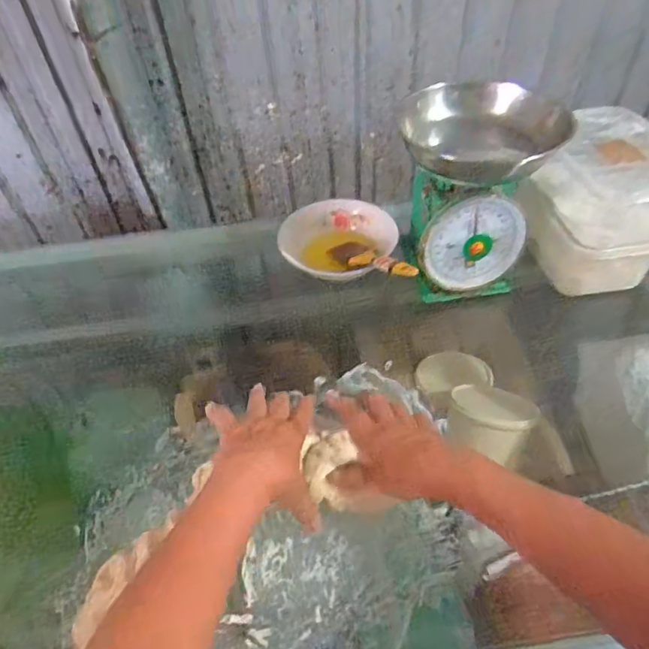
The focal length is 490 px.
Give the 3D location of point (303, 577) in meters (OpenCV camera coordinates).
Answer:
(-0.020, 0.234, 0.456)

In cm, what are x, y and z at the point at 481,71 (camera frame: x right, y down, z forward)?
(31.3, -50.4, 98.2)

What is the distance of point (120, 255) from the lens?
1.11 m

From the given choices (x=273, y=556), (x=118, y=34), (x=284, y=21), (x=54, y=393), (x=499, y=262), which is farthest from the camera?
(x=54, y=393)

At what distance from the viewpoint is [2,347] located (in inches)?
44.61

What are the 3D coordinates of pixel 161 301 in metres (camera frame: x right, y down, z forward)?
(-0.394, -0.055, 1.186)

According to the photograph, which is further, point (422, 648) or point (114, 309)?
point (114, 309)

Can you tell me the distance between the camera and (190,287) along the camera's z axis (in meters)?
1.18

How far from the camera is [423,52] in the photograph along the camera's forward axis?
91.9 centimetres

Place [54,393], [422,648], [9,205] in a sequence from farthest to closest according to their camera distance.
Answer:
[54,393] → [9,205] → [422,648]

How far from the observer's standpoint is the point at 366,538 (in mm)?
475

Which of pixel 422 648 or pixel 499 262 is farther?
pixel 499 262

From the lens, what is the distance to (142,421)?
121.6cm

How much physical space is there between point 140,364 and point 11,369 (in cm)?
28.7

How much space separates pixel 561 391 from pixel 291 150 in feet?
2.81

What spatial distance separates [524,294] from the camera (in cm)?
122.6

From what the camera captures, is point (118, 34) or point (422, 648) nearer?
point (422, 648)

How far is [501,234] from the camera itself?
0.65 m

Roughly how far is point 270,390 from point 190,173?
1.897 ft

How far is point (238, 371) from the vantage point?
1259 millimetres

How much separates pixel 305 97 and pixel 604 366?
0.83 meters

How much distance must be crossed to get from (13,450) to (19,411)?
0.10 metres

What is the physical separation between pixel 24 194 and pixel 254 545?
855 mm
